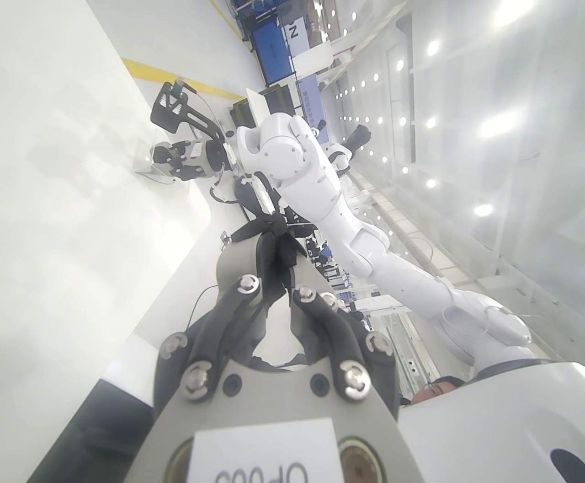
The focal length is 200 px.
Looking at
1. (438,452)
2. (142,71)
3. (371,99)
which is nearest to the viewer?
(438,452)

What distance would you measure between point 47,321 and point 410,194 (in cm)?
673.6

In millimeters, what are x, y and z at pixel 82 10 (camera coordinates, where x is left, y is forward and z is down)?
(339, 346, -389)

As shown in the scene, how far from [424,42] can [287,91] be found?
10.942 ft

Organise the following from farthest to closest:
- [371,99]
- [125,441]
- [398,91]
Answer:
[371,99] > [398,91] > [125,441]

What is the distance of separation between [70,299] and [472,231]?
589.0 centimetres

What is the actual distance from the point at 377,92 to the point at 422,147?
7.089 feet

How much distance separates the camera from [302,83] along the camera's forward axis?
5.85m

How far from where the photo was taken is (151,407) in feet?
1.89

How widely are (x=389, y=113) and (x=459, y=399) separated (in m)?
6.79

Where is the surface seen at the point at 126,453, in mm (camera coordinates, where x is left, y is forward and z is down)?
(390, 513, 538)

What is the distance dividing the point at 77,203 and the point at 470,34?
541.9 centimetres

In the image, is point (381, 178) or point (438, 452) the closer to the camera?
point (438, 452)

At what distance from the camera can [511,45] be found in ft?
9.21

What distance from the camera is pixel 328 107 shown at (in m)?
6.34

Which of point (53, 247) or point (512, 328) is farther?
point (512, 328)

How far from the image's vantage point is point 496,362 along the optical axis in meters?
0.36

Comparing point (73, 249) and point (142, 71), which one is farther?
point (142, 71)

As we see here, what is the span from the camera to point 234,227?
7.116 feet

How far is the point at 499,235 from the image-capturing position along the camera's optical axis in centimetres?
378.0

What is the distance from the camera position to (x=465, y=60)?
339.3cm

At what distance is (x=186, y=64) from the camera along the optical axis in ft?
6.69

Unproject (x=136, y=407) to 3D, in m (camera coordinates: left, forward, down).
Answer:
(0.387, 0.546, 0.450)
